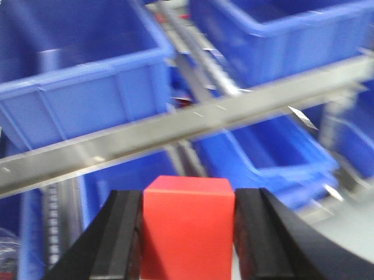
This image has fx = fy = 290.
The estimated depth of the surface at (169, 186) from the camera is 11 cm.
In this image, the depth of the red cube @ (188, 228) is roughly 11 cm.
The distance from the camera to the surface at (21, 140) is 59 cm.
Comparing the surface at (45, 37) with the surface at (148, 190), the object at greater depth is the surface at (45, 37).
